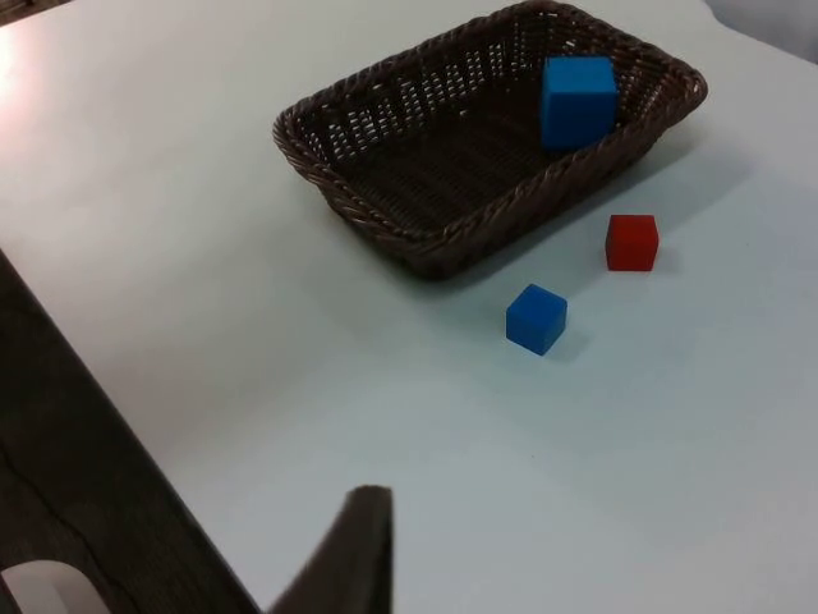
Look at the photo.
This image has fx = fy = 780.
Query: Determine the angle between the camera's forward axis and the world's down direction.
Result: 43 degrees
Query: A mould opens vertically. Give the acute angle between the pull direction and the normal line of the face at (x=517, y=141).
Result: 0 degrees
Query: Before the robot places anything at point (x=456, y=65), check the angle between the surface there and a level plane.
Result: 73 degrees
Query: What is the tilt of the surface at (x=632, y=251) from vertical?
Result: 4 degrees
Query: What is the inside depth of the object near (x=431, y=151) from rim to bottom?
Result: 58 mm
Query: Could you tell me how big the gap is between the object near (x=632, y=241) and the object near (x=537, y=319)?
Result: 69 mm
